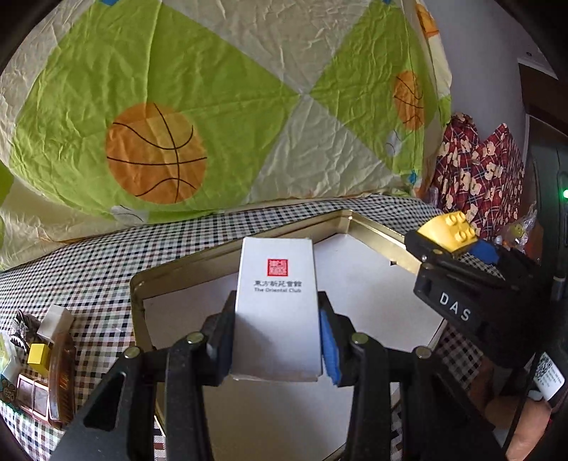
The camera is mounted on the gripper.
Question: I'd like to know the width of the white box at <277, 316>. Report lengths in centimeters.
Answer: 4.0

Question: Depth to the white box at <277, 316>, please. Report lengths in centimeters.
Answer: 9.9

